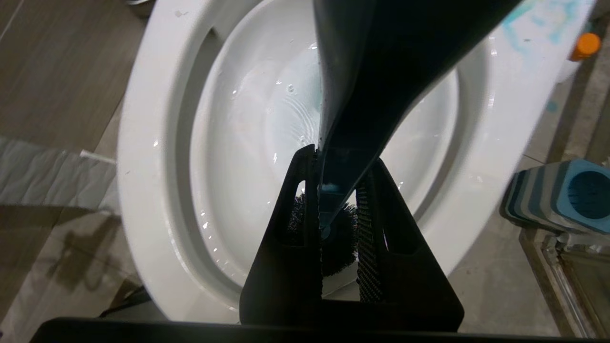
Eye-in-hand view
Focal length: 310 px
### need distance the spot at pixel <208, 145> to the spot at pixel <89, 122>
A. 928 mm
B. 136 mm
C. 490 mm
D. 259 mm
C

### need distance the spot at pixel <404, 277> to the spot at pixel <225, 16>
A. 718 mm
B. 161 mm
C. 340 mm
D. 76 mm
C

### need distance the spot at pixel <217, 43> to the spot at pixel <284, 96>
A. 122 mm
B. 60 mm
A

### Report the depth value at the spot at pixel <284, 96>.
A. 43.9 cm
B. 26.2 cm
A

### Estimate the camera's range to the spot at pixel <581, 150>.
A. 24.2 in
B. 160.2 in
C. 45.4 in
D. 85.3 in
A

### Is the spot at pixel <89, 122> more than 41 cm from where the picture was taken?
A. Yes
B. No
A

